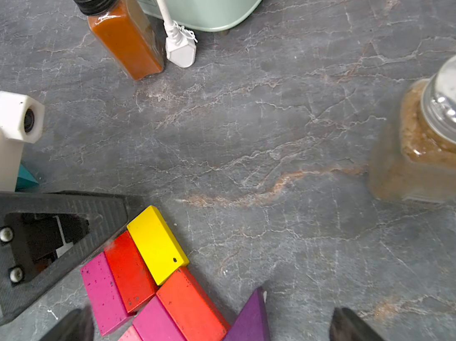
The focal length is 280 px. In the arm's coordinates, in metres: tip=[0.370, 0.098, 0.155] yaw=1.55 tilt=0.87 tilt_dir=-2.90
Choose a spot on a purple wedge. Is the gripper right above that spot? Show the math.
Purple wedge: pixel (247, 329)
Where the gripper would land: (261, 300)
Offset right in the image ≈ -0.011 m
Offset up in the image ≈ -0.018 m
Image right, in the arm's axes = (cos(yaw), sin(yaw)) = (cos(1.55), sin(1.55)) = (0.021, 1.000)
Image up, in the arm's axes = (-sin(yaw), cos(yaw)) = (-1.000, 0.021)
Move = offset right × image right + offset up × image up = -0.011 × (0.021, 1.000) + (-0.018) × (-1.000, 0.021) = (0.018, -0.011) m
New position = tip + move = (0.370, 0.098) + (0.018, -0.011) = (0.388, 0.087) m
Distance to move = √(0.018² + (-0.011)²) = 0.021 m
Lined up (within 0.02 m)? 0.021 ≥ 0.02, so no
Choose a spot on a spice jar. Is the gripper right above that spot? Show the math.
Spice jar: pixel (448, 130)
Where the gripper would land: (261, 300)
Offset right in the image ≈ 0.101 m
Offset up in the image ≈ 0.073 m
Image right, in the arm's axes = (cos(yaw), sin(yaw)) = (cos(1.55), sin(1.55)) = (0.021, 1.000)
Image up, in the arm's axes = (-sin(yaw), cos(yaw)) = (-1.000, 0.021)
Move = offset right × image right + offset up × image up = 0.101 × (0.021, 1.000) + 0.073 × (-1.000, 0.021) = (-0.071, 0.103) m
New position = tip + move = (0.370, 0.098) + (-0.071, 0.103) = (0.299, 0.201) m
Distance to move = √((-0.071)² + 0.103²) = 0.125 m
Lined up (within 0.02 m)? 0.125 ≥ 0.02, so no
